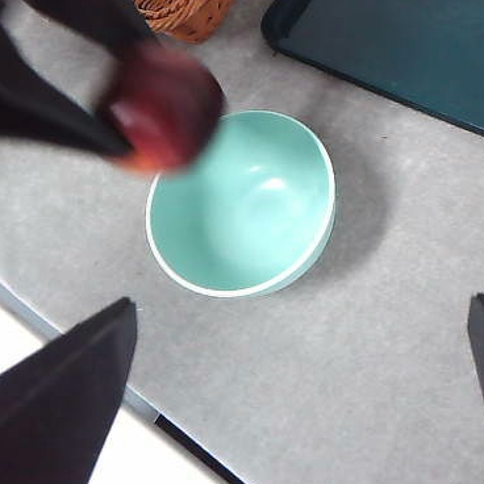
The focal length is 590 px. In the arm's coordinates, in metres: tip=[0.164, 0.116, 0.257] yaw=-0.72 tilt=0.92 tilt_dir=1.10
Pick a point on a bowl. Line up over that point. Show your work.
Bowl: pixel (241, 208)
Spot straight below the gripper: (435, 435)
Error right in the picture ≈ -0.111 m
Error up in the picture ≈ 0.138 m
Picture right, in the arm's axes = (cos(yaw), sin(yaw)) = (cos(-0.72), sin(-0.72)) = (0.752, -0.659)
Picture up, in the arm's axes = (-sin(yaw), cos(yaw)) = (0.659, 0.752)
Move = error right * picture right + error up * picture up = -0.111 * (0.752, -0.659) + 0.138 * (0.659, 0.752) = (0.007, 0.177) m
New position = tip + move = (0.164, 0.116) + (0.007, 0.177) = (0.171, 0.293) m
Distance to move = sqrt(0.007^2 + 0.177^2) = 0.177 m
Lined up to begin with (within 0.02 m)? 0.177 >= 0.02, so no
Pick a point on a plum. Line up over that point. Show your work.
Plum: pixel (163, 104)
Spot straight below the gripper: (435, 435)
Error right in the picture ≈ -0.075 m
Error up in the picture ≈ 0.104 m
Picture right, in the arm's axes = (cos(yaw), sin(yaw)) = (cos(-0.72), sin(-0.72)) = (0.752, -0.659)
Picture up, in the arm's axes = (-sin(yaw), cos(yaw)) = (0.659, 0.752)
Move = error right * picture right + error up * picture up = -0.075 * (0.752, -0.659) + 0.104 * (0.659, 0.752) = (0.012, 0.128) m
New position = tip + move = (0.164, 0.116) + (0.012, 0.128) = (0.176, 0.244) m
Distance to move = sqrt(0.012^2 + 0.128^2) = 0.129 m
Lined up to begin with (within 0.02 m)? 0.129 >= 0.02, so no
